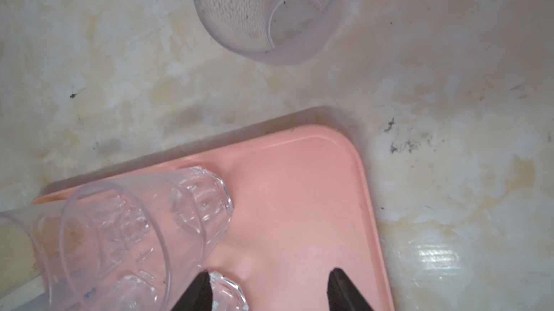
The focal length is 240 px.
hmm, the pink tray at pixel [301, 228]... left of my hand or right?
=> Right.
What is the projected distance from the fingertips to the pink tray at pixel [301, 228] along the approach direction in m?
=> 0.082 m.
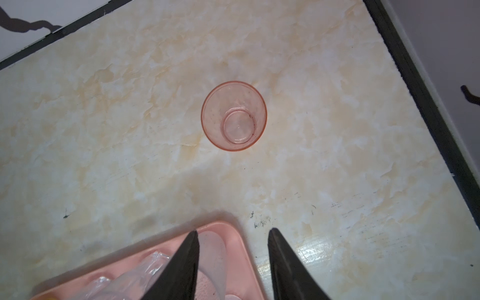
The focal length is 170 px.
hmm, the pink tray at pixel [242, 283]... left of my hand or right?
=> Right.
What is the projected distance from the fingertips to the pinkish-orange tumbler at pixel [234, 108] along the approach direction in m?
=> 0.195 m.
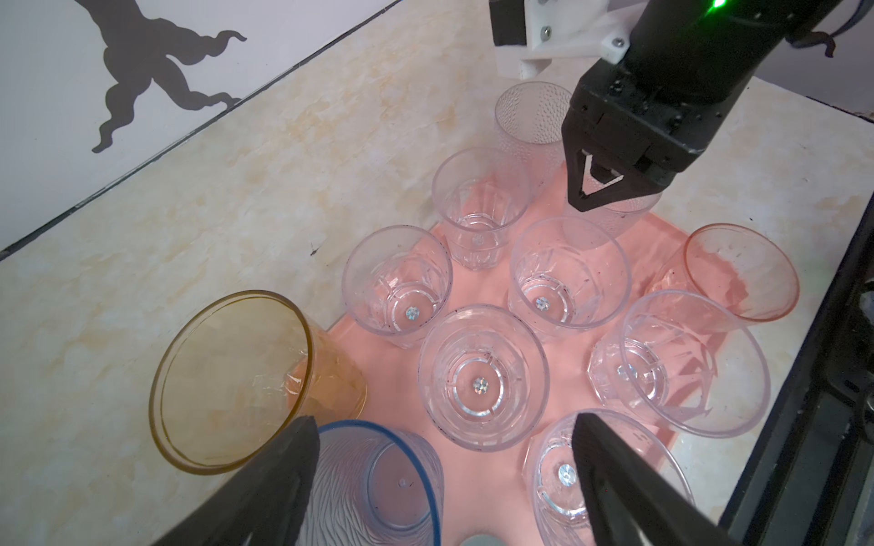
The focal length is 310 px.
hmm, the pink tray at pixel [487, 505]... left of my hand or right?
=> Right.
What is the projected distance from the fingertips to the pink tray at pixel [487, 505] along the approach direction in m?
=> 0.071 m.
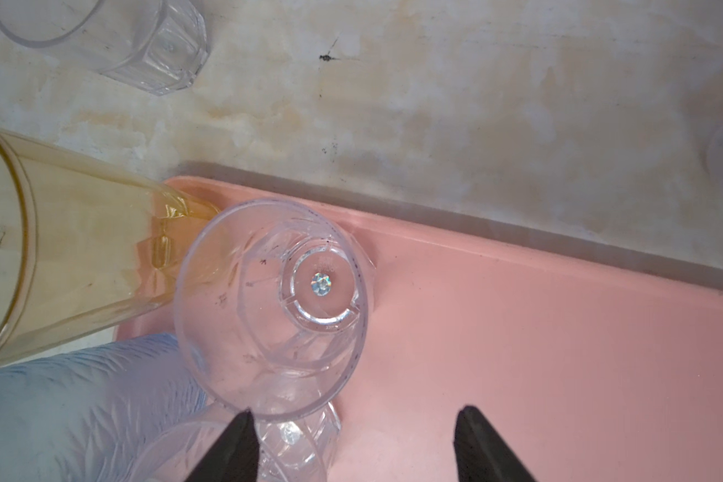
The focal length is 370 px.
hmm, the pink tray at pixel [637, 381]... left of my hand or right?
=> Right.
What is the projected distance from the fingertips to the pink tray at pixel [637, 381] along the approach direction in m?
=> 0.077 m.
